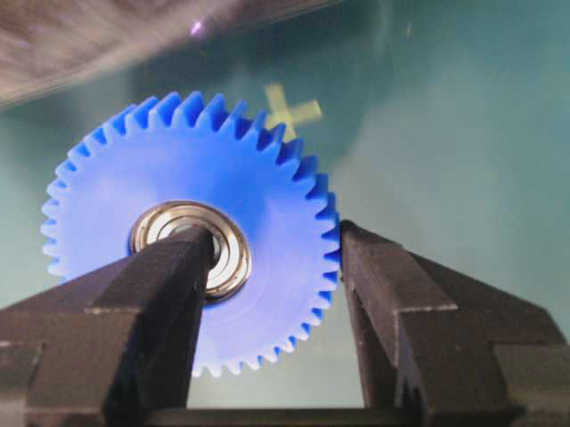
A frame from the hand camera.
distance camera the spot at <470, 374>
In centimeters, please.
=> 7.7 centimeters
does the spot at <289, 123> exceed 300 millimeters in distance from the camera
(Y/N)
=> N
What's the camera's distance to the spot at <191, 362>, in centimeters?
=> 13.4 centimeters
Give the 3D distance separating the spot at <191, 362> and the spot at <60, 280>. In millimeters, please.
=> 139 millimeters
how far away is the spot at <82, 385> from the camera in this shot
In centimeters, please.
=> 7.8 centimeters
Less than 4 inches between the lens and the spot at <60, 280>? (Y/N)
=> N
